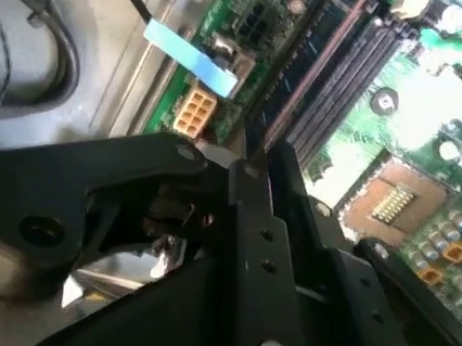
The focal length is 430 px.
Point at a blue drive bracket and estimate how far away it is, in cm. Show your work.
Location: (217, 78)
Opposite edges: (146, 27), (231, 89)
Apparent size = √((231 - 146)² + (89 - 27)²) = 105 px
Physical size ≈ 3.6 cm
Distance = focal length × physical size / apparent size = 430 × 3.6 / 105 = 14.7 cm
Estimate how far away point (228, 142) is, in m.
0.178
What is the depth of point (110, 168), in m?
0.087
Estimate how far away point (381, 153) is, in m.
0.191
